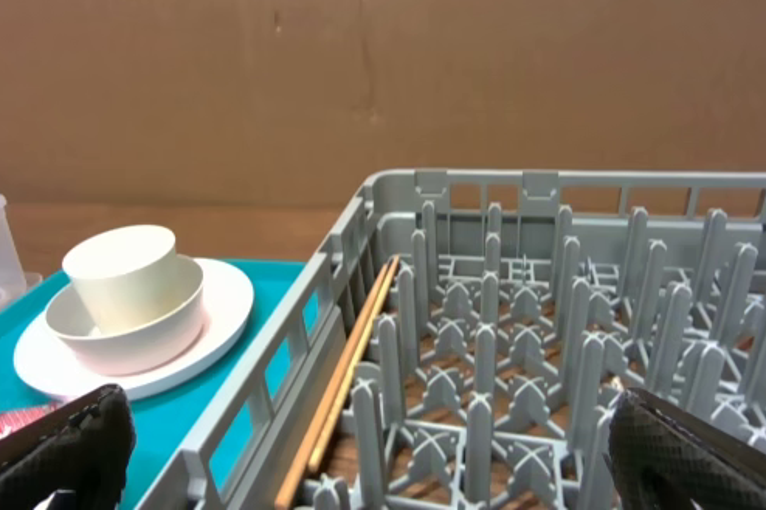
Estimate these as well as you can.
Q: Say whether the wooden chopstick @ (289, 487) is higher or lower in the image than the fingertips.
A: In the image, the wooden chopstick @ (289, 487) appears lower than the fingertips.
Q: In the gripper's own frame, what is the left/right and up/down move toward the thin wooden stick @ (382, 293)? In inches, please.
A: The alignment correction needed for the thin wooden stick @ (382, 293) in the end effector's frame is 0.3 inches to the right and 6.1 inches down.
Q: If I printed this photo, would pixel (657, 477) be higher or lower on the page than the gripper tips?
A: Pixel (657, 477) is lower in the photo.
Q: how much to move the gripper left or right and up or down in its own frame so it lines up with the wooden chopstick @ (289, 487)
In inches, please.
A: In the end effector's frame, pointing the fingers straight at the wooden chopstick @ (289, 487) calls for a shift of 1.6 inches to the left and 6.1 inches down.
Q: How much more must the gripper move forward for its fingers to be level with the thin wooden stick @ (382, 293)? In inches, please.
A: Counting only the direction the gripper points, the thin wooden stick @ (382, 293) is ahead of the jaw tips by 11.5 inches.
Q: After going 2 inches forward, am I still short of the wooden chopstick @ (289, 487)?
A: Yes
